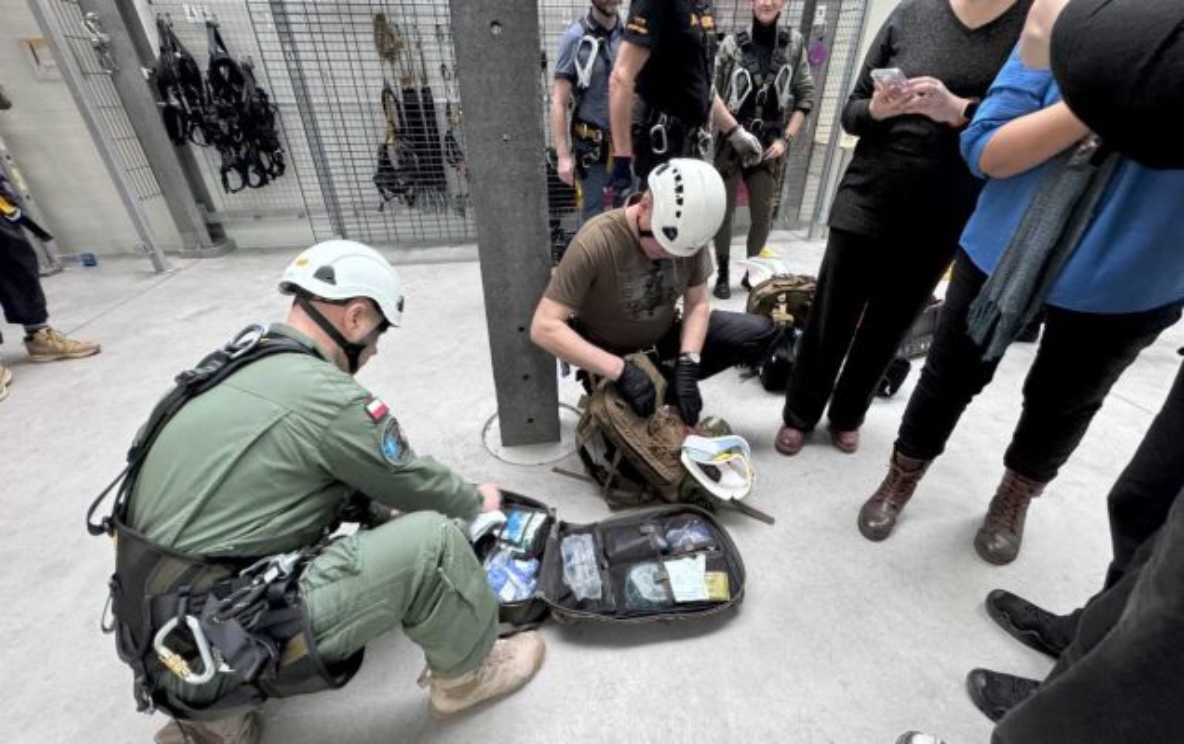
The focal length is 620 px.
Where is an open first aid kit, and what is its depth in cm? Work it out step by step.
Location: (607, 564)
Opposite edges: (477, 557), (743, 571)
Span in the image = √((743 - 477)² + (571 - 557)²) = 266 px
Actual span ≈ 62.9 cm
Depth = focal length · actual span / span in the image = 620 · 62.9 / 266 = 146.6 cm
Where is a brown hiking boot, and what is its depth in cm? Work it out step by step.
Location: (486, 676)
Opposite edges: (430, 705), (544, 646)
Span in the image = √((544 - 430)² + (705 - 646)²) = 128 px
Actual span ≈ 26.5 cm
Depth = focal length · actual span / span in the image = 620 · 26.5 / 128 = 128.4 cm
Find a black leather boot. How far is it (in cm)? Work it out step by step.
Location: (1032, 624)
Opposite edges: (987, 601), (1069, 642)
Span in the image = √((1069 - 987)² + (642 - 601)²) = 92 px
Actual span ≈ 20.6 cm
Depth = focal length · actual span / span in the image = 620 · 20.6 / 92 = 138.8 cm
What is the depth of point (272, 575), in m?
1.015
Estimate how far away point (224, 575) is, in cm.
101.4
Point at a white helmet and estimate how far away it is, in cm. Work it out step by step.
Location: (345, 276)
Opposite edges: (291, 263), (401, 289)
Span in the image = √((401 - 291)² + (289 - 263)²) = 113 px
Actual span ≈ 21.7 cm
Depth = focal length · actual span / span in the image = 620 · 21.7 / 113 = 119.1 cm
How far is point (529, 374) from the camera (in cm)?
187.9
